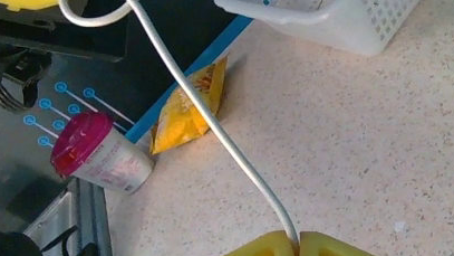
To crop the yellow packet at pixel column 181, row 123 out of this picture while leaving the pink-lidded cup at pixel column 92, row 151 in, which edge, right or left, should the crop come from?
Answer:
Right
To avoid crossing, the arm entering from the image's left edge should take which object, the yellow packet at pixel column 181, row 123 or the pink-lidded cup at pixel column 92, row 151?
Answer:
The pink-lidded cup
